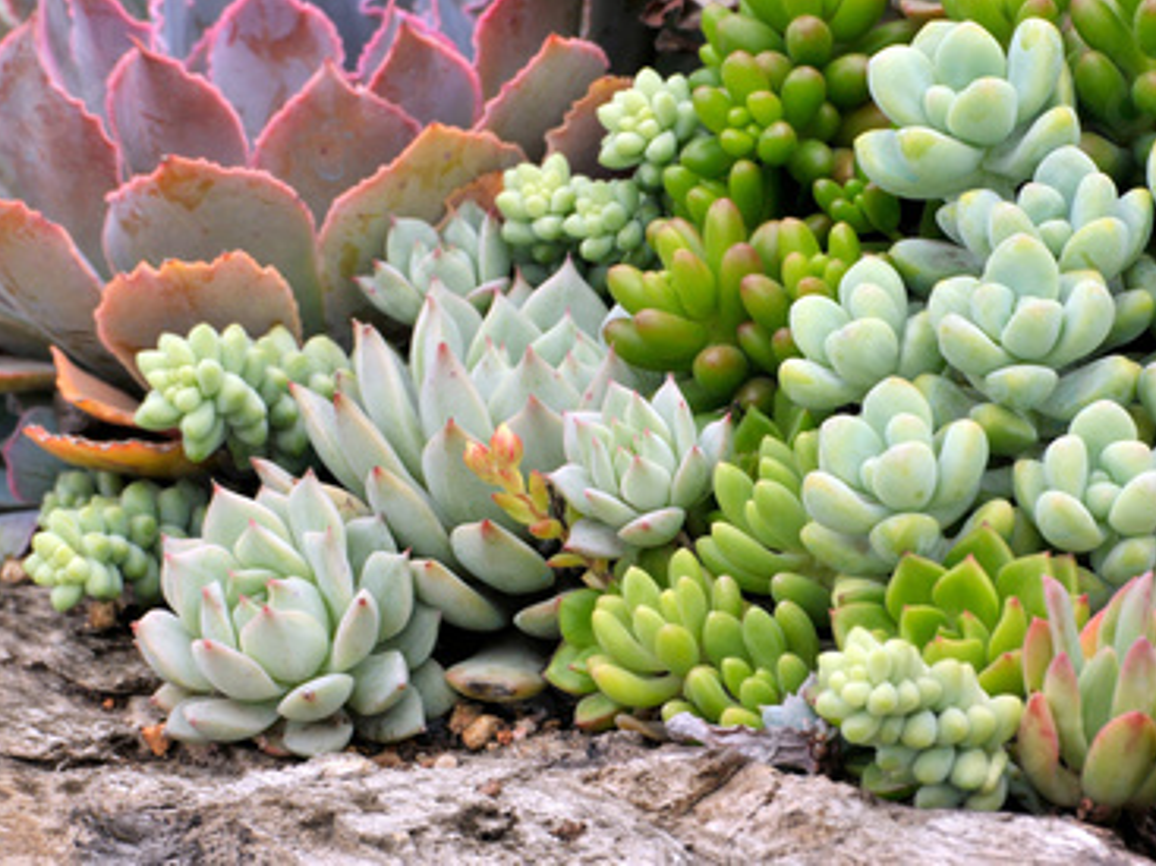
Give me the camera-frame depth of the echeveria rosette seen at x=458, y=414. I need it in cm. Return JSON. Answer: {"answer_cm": 53.7}
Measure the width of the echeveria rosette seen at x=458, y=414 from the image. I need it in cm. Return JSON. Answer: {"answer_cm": 8.0}
